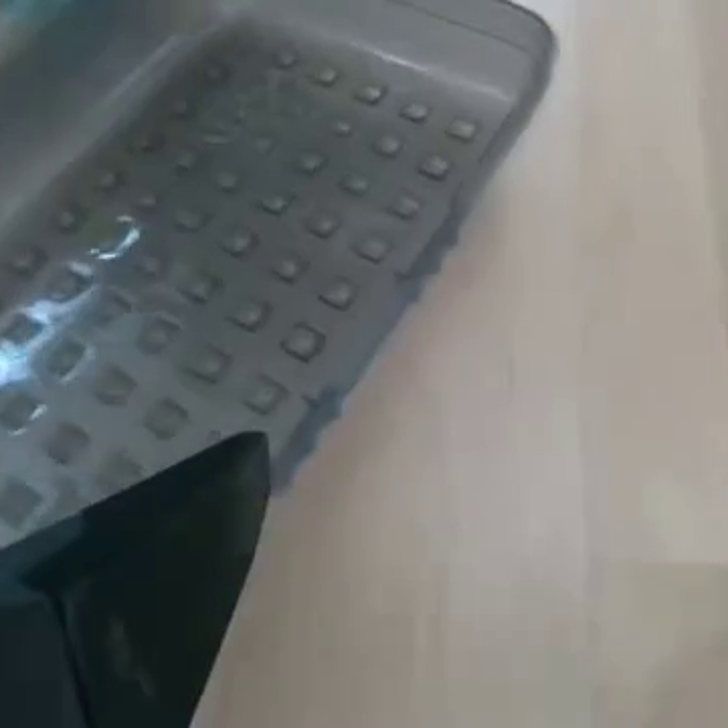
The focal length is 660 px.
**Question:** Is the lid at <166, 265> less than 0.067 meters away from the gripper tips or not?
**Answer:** no

